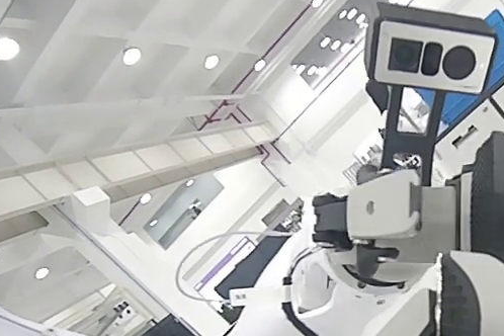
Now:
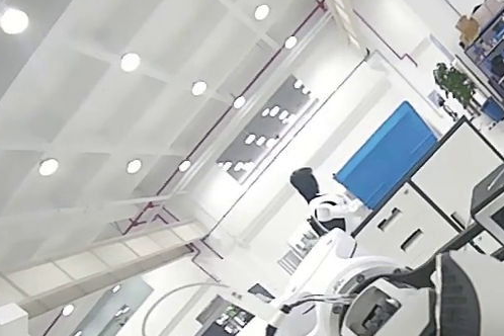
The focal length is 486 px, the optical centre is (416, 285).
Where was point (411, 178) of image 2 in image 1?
[492, 95]
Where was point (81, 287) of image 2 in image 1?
[158, 178]
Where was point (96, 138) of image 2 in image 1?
[175, 30]
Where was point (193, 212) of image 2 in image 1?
[265, 113]
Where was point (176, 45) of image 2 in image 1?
out of view
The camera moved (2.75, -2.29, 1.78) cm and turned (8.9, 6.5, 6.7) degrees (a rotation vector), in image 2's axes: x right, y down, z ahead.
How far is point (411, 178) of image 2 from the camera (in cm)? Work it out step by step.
Match in image 1: (492, 95)
Lens distortion: small
Without the rotation = (492, 95) rotated by (-8.9, -6.5, -6.7) degrees = (417, 175)
Shift in x = 417 - 411 = 6 px, too small to triangulate
Depth ~ 223.1 cm
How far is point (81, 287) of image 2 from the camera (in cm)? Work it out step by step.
Match in image 1: (158, 178)
Lens distortion: too large to triangulate
Depth ~ 529.5 cm
